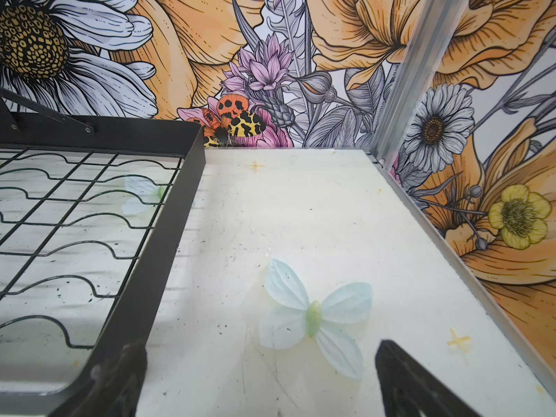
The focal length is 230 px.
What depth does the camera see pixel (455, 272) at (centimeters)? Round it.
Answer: Roughly 26 centimeters from the viewpoint.
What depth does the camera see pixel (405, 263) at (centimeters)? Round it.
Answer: Roughly 26 centimeters from the viewpoint.
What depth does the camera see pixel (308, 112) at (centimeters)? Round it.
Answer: Roughly 43 centimeters from the viewpoint.
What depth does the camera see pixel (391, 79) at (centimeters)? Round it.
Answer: Roughly 42 centimeters from the viewpoint.
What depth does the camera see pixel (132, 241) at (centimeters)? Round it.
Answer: Roughly 21 centimeters from the viewpoint.
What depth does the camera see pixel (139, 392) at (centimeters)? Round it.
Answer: Roughly 8 centimeters from the viewpoint.
